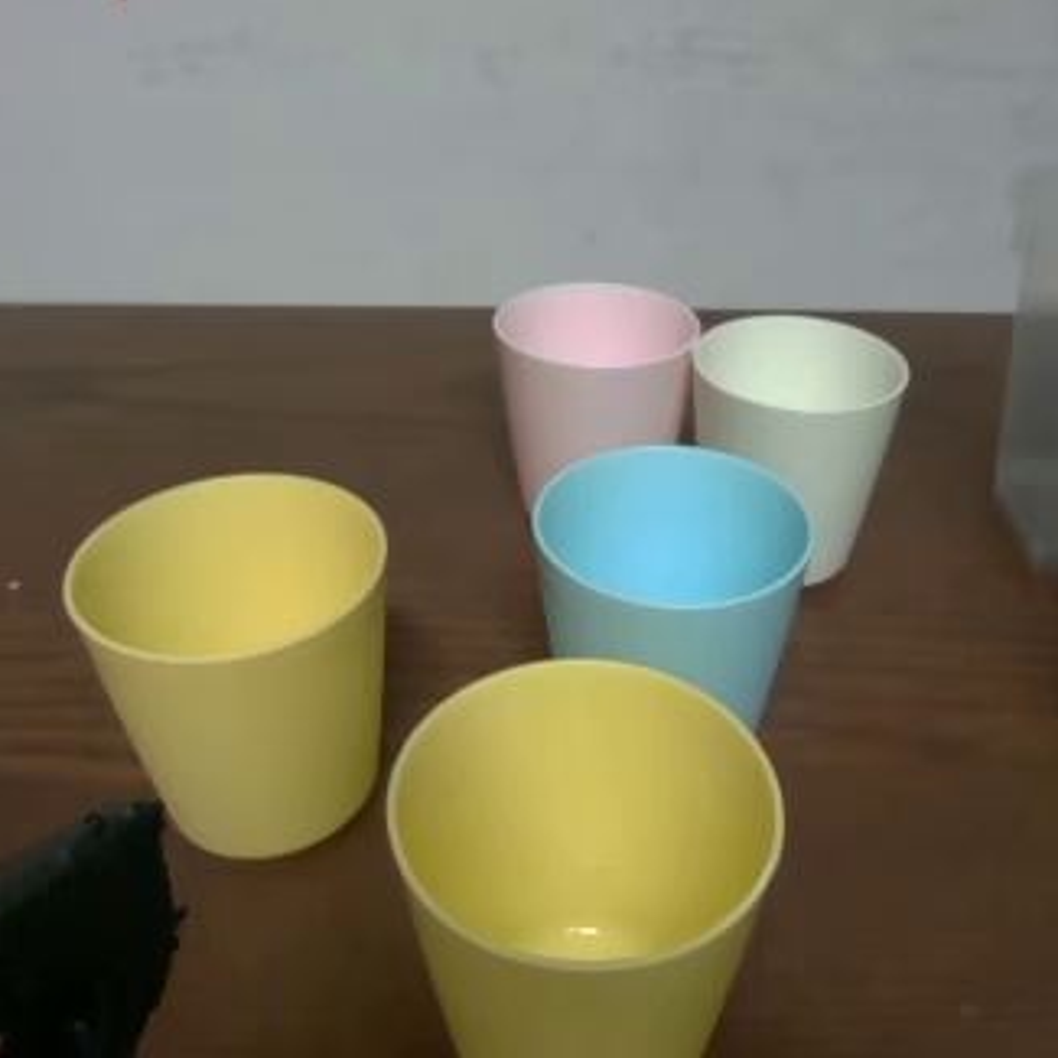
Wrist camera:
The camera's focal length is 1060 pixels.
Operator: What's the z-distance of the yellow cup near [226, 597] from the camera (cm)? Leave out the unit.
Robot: 29.4
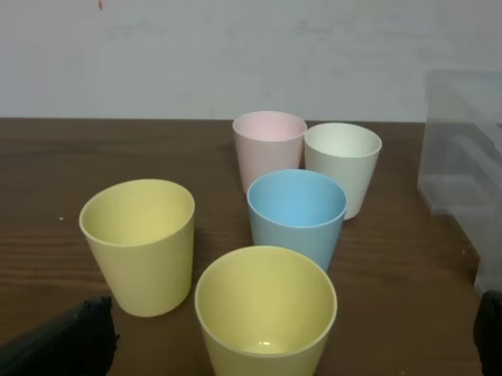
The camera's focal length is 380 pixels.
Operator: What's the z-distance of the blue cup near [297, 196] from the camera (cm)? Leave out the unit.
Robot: 32.0
